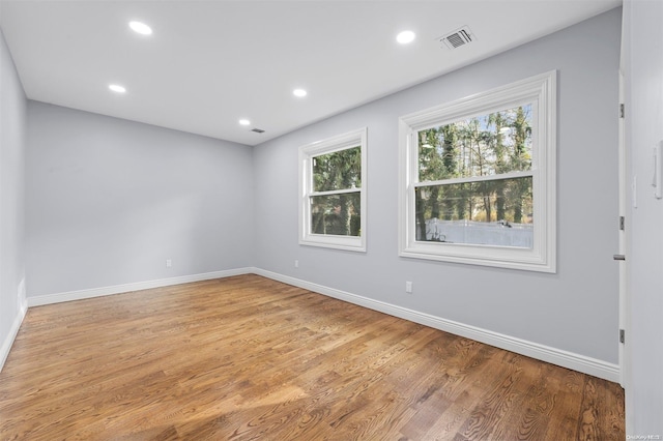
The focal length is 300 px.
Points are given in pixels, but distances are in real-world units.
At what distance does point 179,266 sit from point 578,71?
5.51 m

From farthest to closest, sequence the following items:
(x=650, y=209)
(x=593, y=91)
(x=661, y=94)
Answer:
1. (x=593, y=91)
2. (x=650, y=209)
3. (x=661, y=94)

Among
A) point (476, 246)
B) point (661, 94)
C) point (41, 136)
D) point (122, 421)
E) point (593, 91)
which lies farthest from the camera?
point (41, 136)

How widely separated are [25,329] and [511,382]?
14.6 feet

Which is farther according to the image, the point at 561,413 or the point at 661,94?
the point at 561,413

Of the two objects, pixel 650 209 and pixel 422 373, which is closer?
pixel 650 209

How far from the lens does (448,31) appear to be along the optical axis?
91.9 inches

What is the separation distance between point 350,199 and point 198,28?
2570 millimetres

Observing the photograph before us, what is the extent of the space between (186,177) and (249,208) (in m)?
1.26

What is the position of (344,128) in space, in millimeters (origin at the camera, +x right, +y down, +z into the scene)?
(177, -1250, 4031)

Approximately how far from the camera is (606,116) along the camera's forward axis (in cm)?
209

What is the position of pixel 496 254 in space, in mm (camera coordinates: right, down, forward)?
(1495, 305, 2674)

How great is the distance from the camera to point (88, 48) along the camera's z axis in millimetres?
2564

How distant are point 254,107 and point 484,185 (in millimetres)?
2951

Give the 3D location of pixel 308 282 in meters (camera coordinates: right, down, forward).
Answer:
(-0.36, 0.96, 4.61)

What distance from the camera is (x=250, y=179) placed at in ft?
19.2

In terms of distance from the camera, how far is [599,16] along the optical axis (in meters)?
2.11

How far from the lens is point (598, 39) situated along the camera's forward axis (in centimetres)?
212

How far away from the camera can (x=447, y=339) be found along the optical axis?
2.76 meters

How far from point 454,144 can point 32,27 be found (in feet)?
12.3

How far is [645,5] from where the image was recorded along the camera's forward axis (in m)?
0.77

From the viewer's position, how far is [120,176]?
14.4ft

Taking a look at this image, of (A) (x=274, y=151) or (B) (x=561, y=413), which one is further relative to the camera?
(A) (x=274, y=151)
